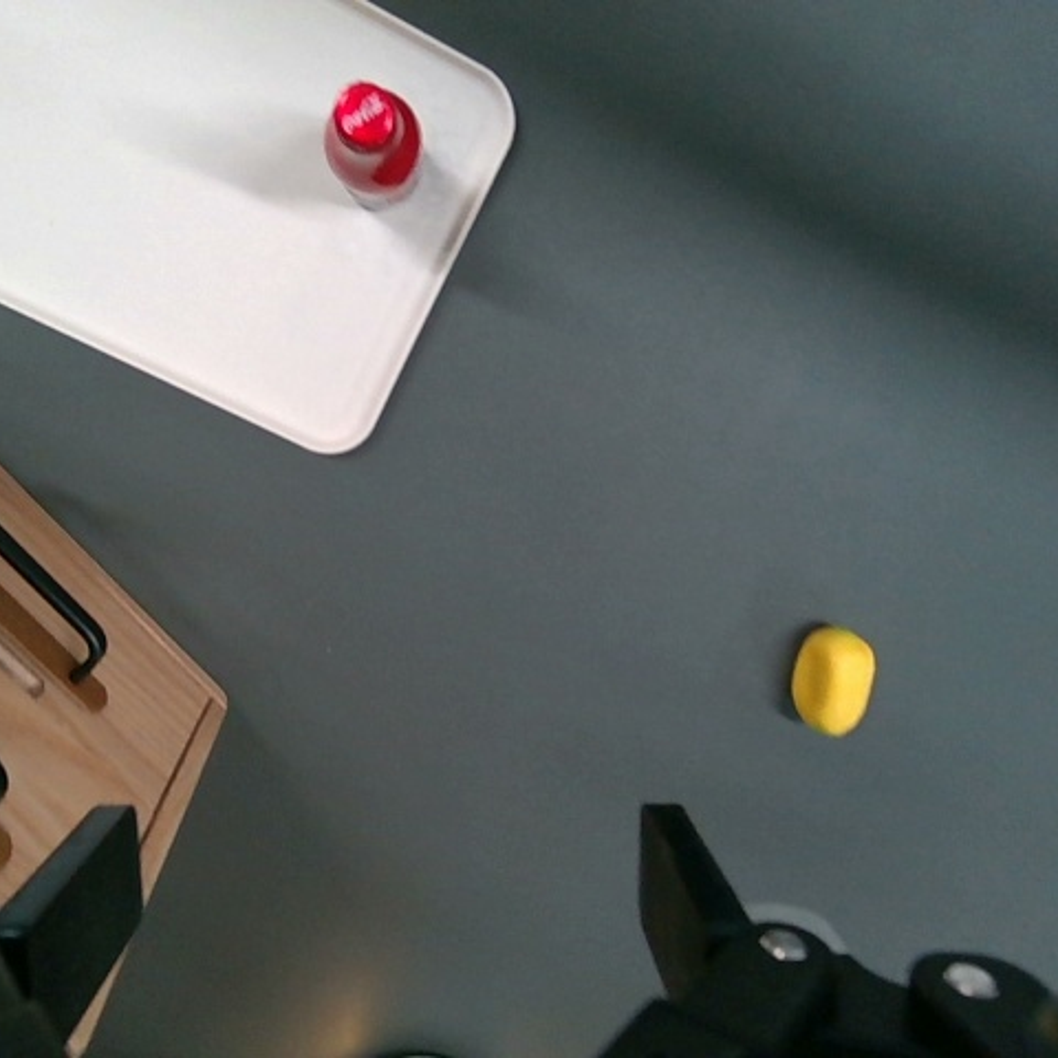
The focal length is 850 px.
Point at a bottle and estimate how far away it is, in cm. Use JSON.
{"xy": [371, 131], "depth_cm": 40.0}
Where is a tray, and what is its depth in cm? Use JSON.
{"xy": [102, 164], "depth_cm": 53.7}
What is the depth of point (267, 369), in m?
0.577
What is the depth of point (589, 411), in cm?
59.6
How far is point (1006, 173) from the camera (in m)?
0.563
